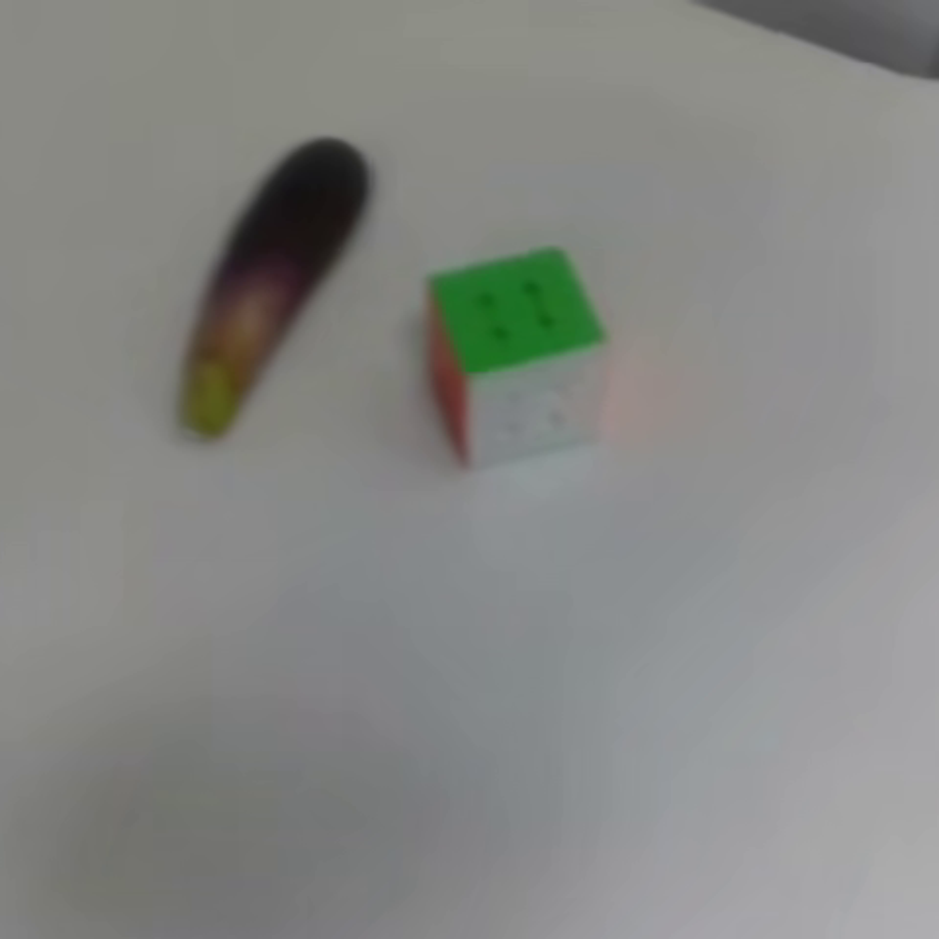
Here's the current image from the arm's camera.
Q1. How wide must the gripper open to fit around the eggplant, in cm? Answer in a sentence.
A1. I'd estimate 3.6 cm.

Q2. How far off is the eggplant from whoever took this picture, in cm? Tell me briefly.
A2. About 46.8 cm.

